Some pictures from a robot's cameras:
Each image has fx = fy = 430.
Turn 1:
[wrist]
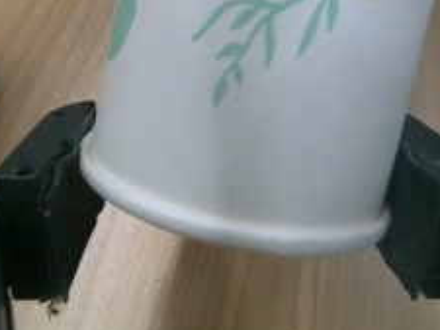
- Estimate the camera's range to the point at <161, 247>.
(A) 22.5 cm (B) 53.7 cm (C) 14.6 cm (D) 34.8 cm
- (C) 14.6 cm
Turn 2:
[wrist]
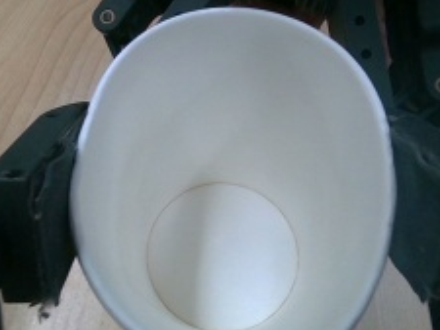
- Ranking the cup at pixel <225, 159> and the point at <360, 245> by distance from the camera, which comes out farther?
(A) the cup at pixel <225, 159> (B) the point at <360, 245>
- (A) the cup at pixel <225, 159>
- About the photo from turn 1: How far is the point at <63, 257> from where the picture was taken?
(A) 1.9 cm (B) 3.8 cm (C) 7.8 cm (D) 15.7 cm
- (C) 7.8 cm
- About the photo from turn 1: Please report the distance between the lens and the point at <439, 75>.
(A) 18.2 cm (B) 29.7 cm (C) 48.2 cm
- (A) 18.2 cm
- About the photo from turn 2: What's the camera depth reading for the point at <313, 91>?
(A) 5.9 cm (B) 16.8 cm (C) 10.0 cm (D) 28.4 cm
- (C) 10.0 cm
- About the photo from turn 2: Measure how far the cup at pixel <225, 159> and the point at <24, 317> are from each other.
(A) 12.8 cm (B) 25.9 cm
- (A) 12.8 cm
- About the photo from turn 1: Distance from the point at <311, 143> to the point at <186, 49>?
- 2.2 cm
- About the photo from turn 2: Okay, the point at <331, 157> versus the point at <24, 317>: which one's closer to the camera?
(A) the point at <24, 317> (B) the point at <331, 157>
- (B) the point at <331, 157>
